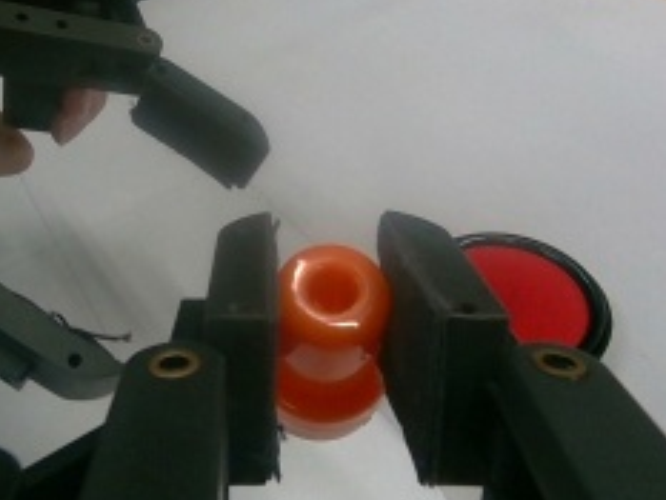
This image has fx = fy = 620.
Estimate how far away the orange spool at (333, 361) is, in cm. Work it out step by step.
True size: about 2.9 cm
Edges: (331, 436), (337, 247)
Size in pixels = sqrt((337 - 331)^2 + (436 - 247)^2) = 189 px
Depth = focal length * true size / size in pixels = 620 * 2.9 / 189 = 9.5 cm
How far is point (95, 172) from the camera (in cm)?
32.6
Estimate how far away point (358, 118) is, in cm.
33.0
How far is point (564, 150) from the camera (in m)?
0.29
